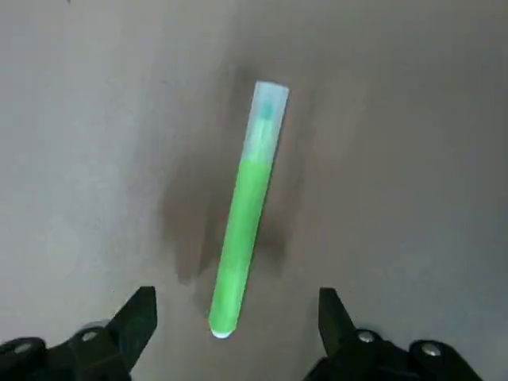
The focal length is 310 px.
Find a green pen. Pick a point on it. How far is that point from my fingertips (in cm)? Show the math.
Where the fingertips would meet: pixel (239, 294), depth ~ 15.6 cm
Green pen: pixel (271, 95), depth ~ 14.0 cm
Forward = object depth - fingertip depth = 14.0 - 15.6 = -1.6 cm
Right of the fingertips ~ 1.5 cm
Down from the fingertips ~ -9.6 cm
Total distance = sqrt(forward**2 + right**2 + down**2) = sqrt((-1.6)**2 + 1.5**2 + (-9.6)**2) = 9.8 cm
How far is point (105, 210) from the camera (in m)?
0.161
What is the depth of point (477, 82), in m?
0.142
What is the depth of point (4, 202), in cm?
16.1
